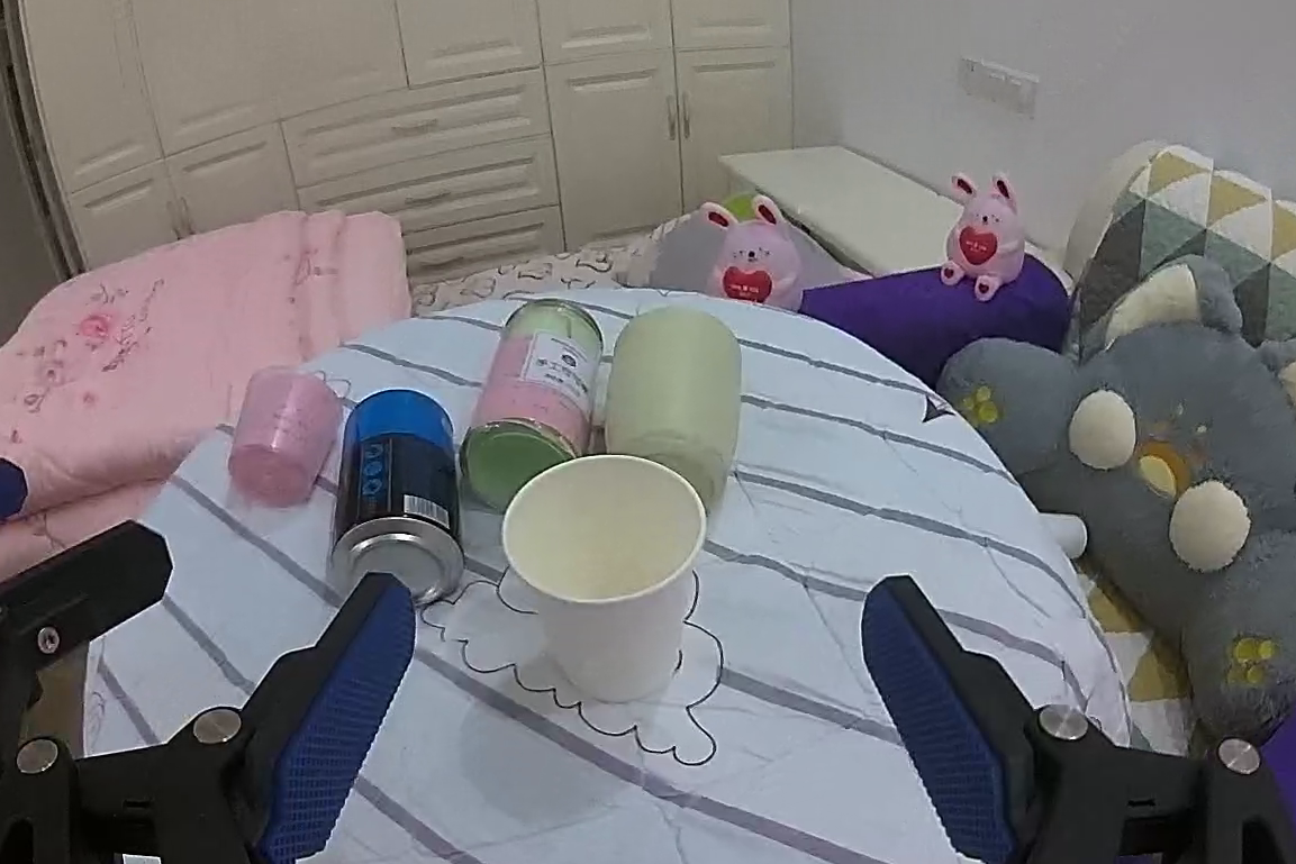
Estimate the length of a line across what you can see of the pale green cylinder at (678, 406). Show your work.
Real size: about 7.1 cm
Edge pixels: (607, 400), (740, 412)
Apparent size = sqrt((740 - 607)^2 + (412 - 400)^2) = 134 px
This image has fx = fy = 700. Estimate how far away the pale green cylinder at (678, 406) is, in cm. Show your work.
Distance from the camera = focal length * real size / apparent size = 700 * 7.1 / 134 = 37.1 cm
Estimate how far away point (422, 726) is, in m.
0.264
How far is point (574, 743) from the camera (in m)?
0.257
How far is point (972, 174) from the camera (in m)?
1.347
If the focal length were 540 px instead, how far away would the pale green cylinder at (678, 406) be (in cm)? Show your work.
Distance from the camera = focal length * real size / apparent size = 540 * 7.1 / 134 = 28.6 cm
